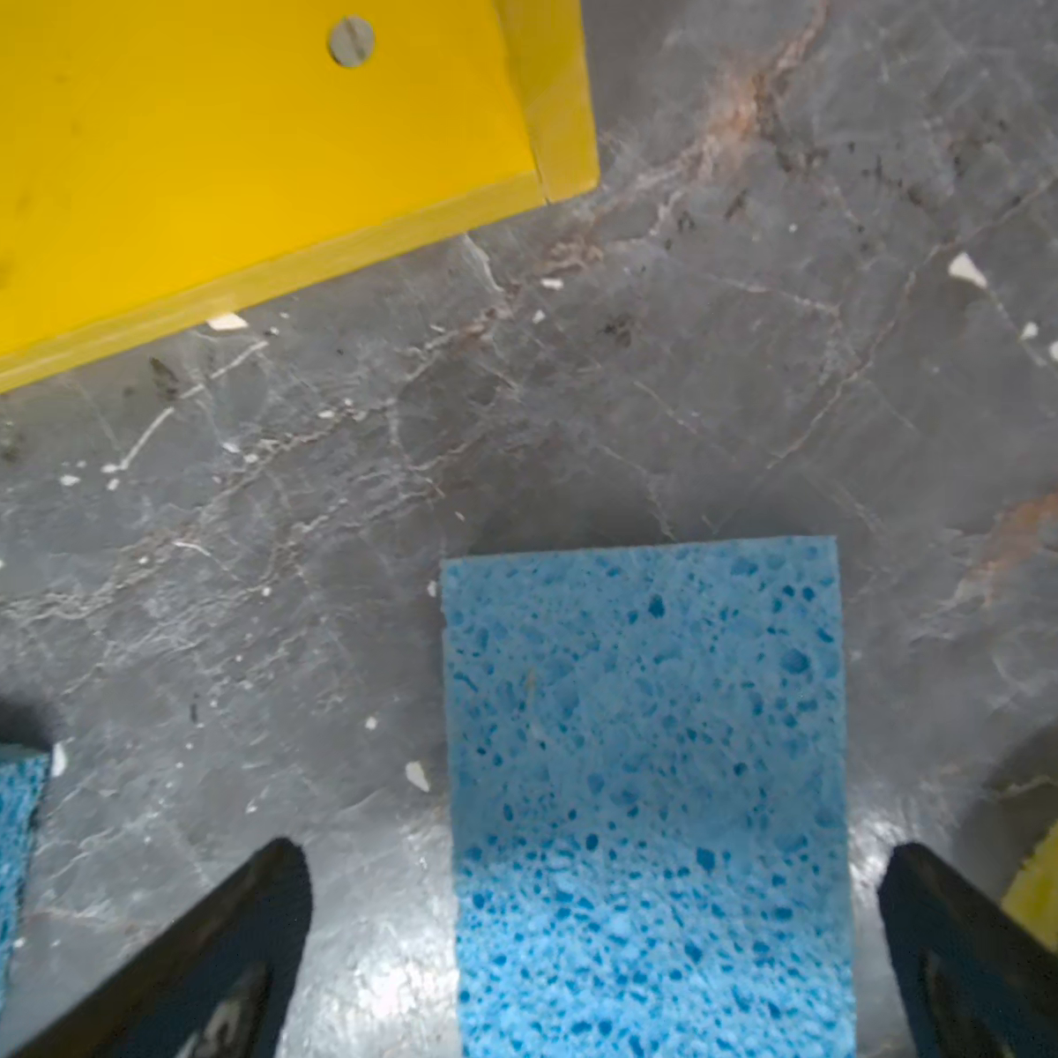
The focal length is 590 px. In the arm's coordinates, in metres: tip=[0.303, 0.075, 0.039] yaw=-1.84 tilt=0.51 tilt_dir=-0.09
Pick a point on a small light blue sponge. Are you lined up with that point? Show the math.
Small light blue sponge: pixel (644, 670)
Where the gripper would land: (600, 821)
Error right in the picture: about 0.008 m
Error up in the picture: about 0.026 m
Picture right, in the arm's axes = (cos(yaw), sin(yaw)) = (cos(-1.84), sin(-1.84)) = (-0.266, -0.964)
Picture up, in the arm's axes = (-sin(yaw), cos(yaw)) = (0.964, -0.266)
Move = error right * picture right + error up * picture up = 0.008 * (-0.266, -0.964) + 0.026 * (0.964, -0.266) = (0.023, -0.015) m
New position = tip + move = (0.303, 0.075) + (0.023, -0.015) = (0.326, 0.060) m
Distance to move = sqrt(0.023^2 + (-0.015)^2) = 0.027 m
Lined up (within 0.02 m)? 0.027 >= 0.02, so no
